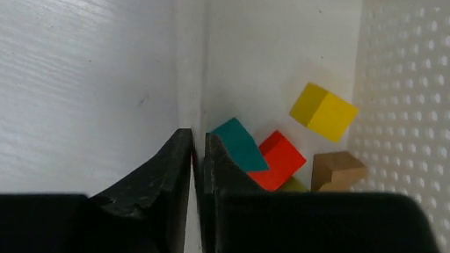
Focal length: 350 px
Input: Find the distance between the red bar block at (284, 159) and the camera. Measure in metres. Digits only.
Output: 0.219
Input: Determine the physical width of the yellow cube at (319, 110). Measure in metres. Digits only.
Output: 0.033
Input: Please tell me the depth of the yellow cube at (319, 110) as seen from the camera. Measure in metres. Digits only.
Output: 0.204
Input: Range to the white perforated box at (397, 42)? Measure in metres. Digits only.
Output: 0.193
